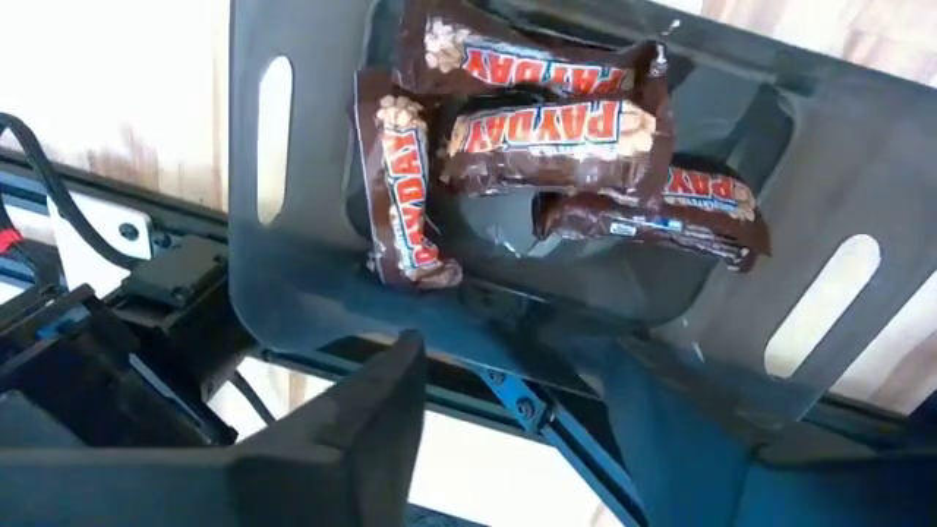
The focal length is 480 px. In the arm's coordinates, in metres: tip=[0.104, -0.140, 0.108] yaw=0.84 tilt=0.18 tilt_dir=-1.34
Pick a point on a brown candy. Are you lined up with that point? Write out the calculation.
Brown candy: at (428, 271)
Where the gripper would land: (524, 187)
Offset right in the picture ≈ -0.038 m
Offset up in the picture ≈ -0.026 m
Picture right, in the arm's axes = (cos(yaw), sin(yaw)) = (cos(0.84), sin(0.84)) = (0.667, 0.745)
Picture up, in the arm's axes = (-sin(yaw), cos(yaw)) = (-0.745, 0.667)
Move = offset right * picture right + offset up * picture up = -0.038 * (0.667, 0.745) + (-0.026) * (-0.745, 0.667) = (-0.006, -0.046) m
Target = tip + move = (0.104, -0.140) + (-0.006, -0.046) = (0.098, -0.186) m
Length of the move = sqrt((-0.006)^2 + (-0.046)^2) = 0.046 m
Lined up (within 0.02 m)? 0.046 >= 0.02, so no
